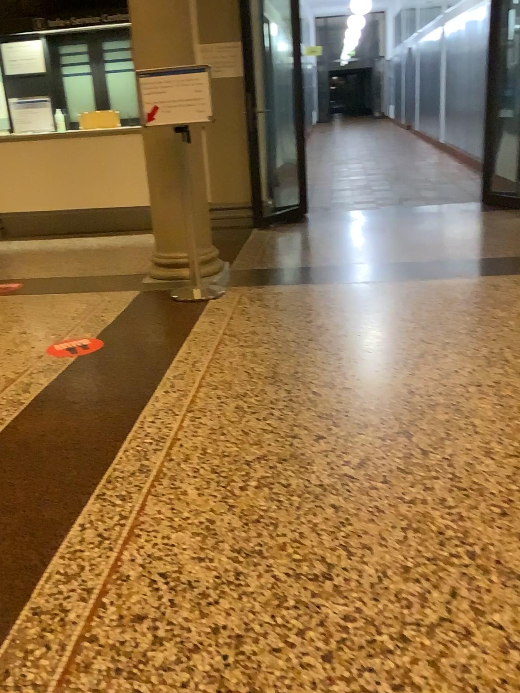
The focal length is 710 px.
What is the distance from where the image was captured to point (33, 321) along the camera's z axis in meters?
4.20

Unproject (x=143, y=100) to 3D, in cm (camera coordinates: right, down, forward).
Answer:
(-70, -147, 424)

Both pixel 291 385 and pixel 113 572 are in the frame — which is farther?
pixel 291 385

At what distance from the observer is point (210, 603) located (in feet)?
5.72

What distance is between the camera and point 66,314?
14.0 feet

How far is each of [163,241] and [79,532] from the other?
9.76 ft

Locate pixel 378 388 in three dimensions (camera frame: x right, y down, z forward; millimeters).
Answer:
(487, 173, 2946)

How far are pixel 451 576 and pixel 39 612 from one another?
103 cm

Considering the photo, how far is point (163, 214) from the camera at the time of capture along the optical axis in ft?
15.2

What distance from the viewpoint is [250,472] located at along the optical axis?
235cm

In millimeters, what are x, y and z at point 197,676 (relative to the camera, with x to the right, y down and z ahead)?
(-135, 709, 1521)

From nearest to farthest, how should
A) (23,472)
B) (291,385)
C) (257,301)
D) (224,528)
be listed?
(224,528), (23,472), (291,385), (257,301)

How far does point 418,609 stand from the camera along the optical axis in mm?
1684

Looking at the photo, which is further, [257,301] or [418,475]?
[257,301]

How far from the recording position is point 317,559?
6.20 ft

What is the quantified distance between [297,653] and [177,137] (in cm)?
350

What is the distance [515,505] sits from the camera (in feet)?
6.78

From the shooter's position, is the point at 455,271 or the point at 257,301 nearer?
the point at 257,301

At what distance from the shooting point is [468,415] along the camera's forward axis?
2650mm

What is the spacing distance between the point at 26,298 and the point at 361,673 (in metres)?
3.79

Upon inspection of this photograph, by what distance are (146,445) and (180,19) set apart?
9.84 ft

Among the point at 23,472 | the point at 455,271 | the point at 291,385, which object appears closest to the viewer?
the point at 23,472

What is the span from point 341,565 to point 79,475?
0.99m
